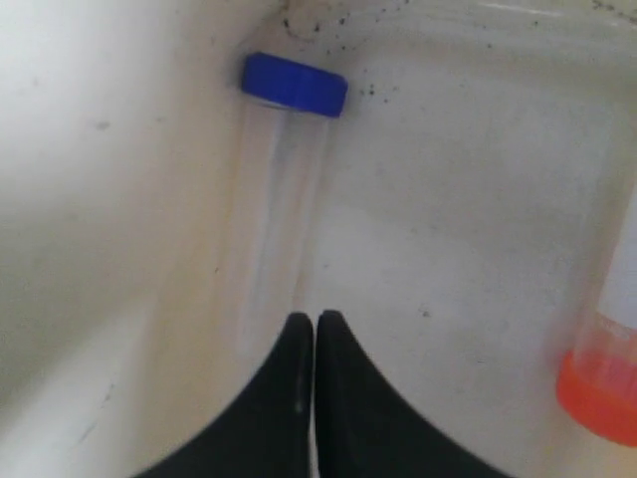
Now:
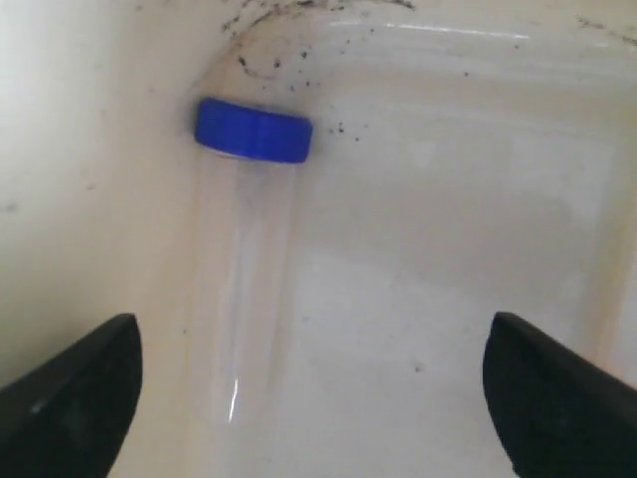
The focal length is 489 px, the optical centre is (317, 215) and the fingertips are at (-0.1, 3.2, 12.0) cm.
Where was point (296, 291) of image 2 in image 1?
[320, 239]
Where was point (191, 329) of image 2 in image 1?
[224, 264]
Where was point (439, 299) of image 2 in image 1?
[447, 252]
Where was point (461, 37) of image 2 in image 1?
[484, 10]
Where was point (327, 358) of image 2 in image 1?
[343, 301]
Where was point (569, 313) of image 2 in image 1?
[564, 270]
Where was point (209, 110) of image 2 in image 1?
[257, 62]
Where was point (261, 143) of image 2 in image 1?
[301, 94]
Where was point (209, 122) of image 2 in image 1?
[257, 73]
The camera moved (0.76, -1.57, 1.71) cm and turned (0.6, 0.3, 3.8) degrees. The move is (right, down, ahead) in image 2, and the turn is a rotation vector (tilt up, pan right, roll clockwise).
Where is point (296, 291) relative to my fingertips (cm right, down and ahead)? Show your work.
Same point in image 1: (320, 239)
Lens distortion: small
Corrected for the turn = (320, 239) rotated by (-0.6, -0.3, -3.8) degrees = (319, 244)
Parallax in y = 244 - 291 = -47 px
Pixels from centre = 244 - 215 = 29 px
Depth = (focal length × move down - pixels from centre × move ahead) / parallax = (489 × (-1.57) - 29 × 1.71) / (-47) = (-767.73 - 49.59) / (-47) = -817.32 / (-47) = 17.4 cm
Right of the camera = (x - centre x) × depth / focal length = (296 - 317) × 17.4 / 489 = -0.7 cm
Down from the camera = (y - centre y) × depth / focal length = (291 - 215) × 17.4 / 489 = 2.7 cm
From the fingertips = (right, down, depth) - fingertips = (-0.7, 2.7, 17.4) - (-0.1, 3.2, 12.0) = (-0.6, -0.5, 5.4) cm
Between the fingers? no
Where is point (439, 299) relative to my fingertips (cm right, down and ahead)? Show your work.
Same point in image 1: (447, 252)
Lens distortion: small
Corrected for the turn = (447, 252) rotated by (-0.6, -0.3, -3.8) degrees = (447, 248)
Parallax in y = 248 - 299 = -51 px
Pixels from centre = 248 - 215 = 33 px
Depth = (focal length × move down - pixels from centre × move ahead) / parallax = (489 × (-1.57) - 33 × 1.71) / (-51) = (-767.73 - 56.43) / (-51) = -824.16 / (-51) = 16.2 cm
Right of the camera = (x - centre x) × depth / focal length = (439 - 317) × 16.2 / 489 = 4.0 cm
Down from the camera = (y - centre y) × depth / focal length = (299 - 215) × 16.2 / 489 = 2.8 cm
From the fingertips = (right, down, depth) - fingertips = (4.0, 2.8, 16.2) - (-0.1, 3.2, 12.0) = (4.1, -0.4, 4.2) cm
Between the fingers? no
